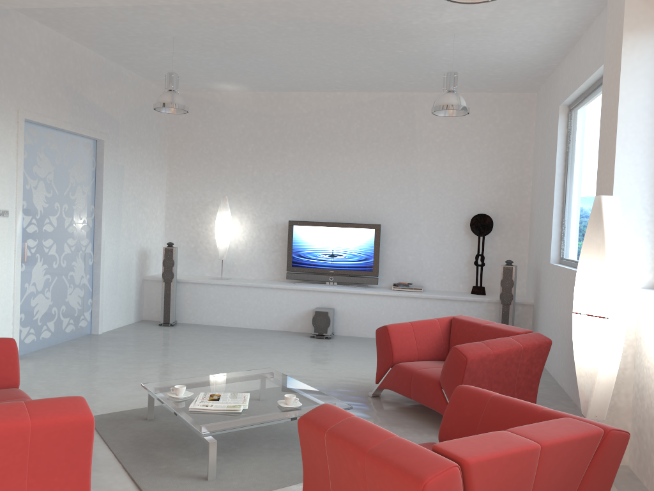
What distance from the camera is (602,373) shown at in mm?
3399

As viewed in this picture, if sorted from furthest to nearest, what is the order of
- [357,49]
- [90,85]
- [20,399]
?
[90,85]
[357,49]
[20,399]

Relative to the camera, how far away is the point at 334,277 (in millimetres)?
8252

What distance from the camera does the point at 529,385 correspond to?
445cm

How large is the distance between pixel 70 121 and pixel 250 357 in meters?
3.39

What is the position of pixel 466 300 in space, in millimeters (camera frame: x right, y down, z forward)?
(1859, 736, 7545)

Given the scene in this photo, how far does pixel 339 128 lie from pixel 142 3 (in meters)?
4.09

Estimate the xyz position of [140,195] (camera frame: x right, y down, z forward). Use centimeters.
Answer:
(-268, -72, 816)

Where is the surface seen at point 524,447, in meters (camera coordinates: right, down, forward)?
(0.73, 0.75, 2.11)

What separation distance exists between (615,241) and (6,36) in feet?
18.4

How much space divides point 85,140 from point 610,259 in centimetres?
603

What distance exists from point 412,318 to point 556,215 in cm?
233

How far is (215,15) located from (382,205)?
3.81 metres

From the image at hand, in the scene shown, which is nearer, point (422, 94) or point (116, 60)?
point (116, 60)

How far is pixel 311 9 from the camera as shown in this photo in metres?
5.23

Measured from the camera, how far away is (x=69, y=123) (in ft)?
21.3

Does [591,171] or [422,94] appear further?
[422,94]

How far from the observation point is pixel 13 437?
2.35 meters

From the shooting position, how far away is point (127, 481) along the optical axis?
3275 mm

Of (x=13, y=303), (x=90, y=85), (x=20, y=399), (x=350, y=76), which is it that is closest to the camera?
(x=20, y=399)

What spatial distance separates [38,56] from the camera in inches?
233

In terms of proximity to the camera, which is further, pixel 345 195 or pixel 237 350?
pixel 345 195

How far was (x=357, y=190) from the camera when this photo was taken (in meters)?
8.40
